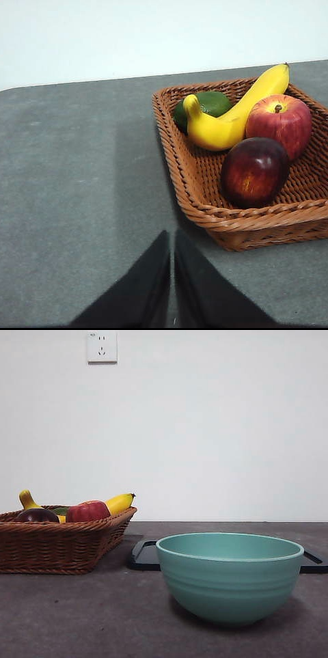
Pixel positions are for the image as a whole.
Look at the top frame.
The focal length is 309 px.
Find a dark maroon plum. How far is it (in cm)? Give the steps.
Pixel: (254, 173)
Edges: (220, 172), (288, 172)
Apparent span = 288 - 220 = 68 px
Physical span ~ 6.0 cm
Depth = focal length * physical span / apparent span = 309 * 6.0 / 68 = 27.3 cm
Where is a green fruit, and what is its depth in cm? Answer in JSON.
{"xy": [206, 104], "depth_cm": 40.0}
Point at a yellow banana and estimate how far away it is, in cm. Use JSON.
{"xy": [236, 116], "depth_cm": 37.3}
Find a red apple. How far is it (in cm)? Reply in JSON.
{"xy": [278, 123], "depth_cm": 31.8}
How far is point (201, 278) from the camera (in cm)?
8.4
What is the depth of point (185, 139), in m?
0.408
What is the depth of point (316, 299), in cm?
22.6
